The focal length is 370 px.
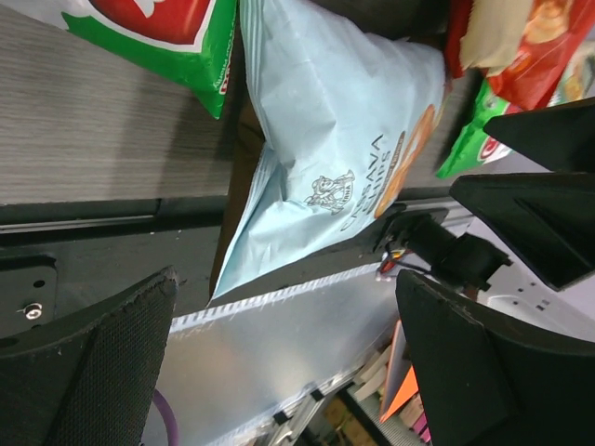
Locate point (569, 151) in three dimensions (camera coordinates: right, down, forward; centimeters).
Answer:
(18.9, -5.1, 25.2)

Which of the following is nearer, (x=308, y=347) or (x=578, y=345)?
(x=578, y=345)

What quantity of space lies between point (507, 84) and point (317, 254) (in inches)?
11.30

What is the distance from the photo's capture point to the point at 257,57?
15.5cm

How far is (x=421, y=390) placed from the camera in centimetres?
11.9

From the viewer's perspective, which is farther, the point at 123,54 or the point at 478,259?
the point at 478,259

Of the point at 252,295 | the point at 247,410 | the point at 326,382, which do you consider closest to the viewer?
the point at 252,295

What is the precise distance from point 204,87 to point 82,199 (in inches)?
4.56

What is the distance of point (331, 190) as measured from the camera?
195mm

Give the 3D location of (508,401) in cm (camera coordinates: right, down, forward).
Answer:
(4.3, 3.6, 7.3)

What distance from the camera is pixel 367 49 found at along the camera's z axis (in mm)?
181

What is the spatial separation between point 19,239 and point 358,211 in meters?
0.203

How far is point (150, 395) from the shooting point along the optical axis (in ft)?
0.384

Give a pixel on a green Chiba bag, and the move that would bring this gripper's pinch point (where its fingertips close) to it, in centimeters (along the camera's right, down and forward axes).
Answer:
(186, 46), offset (-3.8, -8.5, -1.4)

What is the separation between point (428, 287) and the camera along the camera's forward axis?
11.5 cm

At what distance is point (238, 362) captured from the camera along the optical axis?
1.615 feet

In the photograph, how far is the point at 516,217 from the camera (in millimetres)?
198

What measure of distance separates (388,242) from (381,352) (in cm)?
54.9
